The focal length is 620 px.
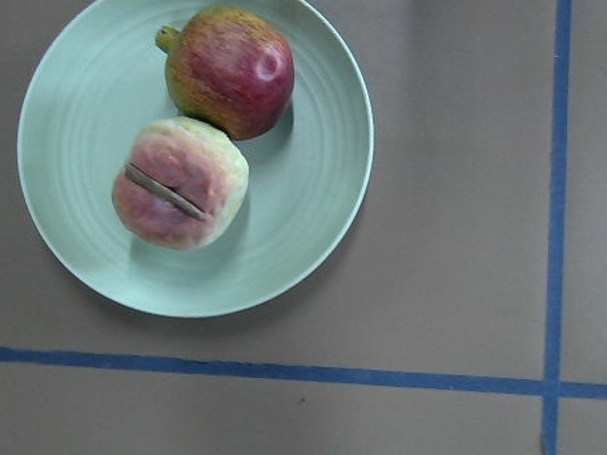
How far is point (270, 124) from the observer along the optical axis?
0.38m

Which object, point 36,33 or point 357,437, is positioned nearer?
point 357,437

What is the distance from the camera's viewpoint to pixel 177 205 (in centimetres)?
35.0

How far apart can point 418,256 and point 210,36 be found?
0.19 meters

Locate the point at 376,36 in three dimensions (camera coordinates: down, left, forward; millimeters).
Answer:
(-132, -50, 426)

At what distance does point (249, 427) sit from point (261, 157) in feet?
0.59

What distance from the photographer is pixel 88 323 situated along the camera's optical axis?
1.368ft

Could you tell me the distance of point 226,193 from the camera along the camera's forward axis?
0.35 meters

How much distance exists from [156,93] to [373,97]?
14.8 centimetres

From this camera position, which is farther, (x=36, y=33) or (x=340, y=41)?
(x=36, y=33)

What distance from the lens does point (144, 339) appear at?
41.3 cm

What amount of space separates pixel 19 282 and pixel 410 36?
12.44 inches

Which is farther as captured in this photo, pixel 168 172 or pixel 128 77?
pixel 128 77

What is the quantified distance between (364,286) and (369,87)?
136mm

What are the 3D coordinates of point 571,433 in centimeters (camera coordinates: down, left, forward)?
(13.2, -17.2, 38.8)

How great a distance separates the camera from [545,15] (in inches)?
16.53

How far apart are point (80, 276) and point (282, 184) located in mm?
142

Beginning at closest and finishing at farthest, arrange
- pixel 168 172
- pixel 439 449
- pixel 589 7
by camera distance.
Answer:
pixel 168 172
pixel 439 449
pixel 589 7

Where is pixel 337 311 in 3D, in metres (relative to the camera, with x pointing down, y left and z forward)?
(0.056, -0.023, 0.407)

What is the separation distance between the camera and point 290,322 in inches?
16.06

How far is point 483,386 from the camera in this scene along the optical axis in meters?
0.40

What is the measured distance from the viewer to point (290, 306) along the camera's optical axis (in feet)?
1.34

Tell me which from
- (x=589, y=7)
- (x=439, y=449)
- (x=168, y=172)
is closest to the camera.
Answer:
(x=168, y=172)
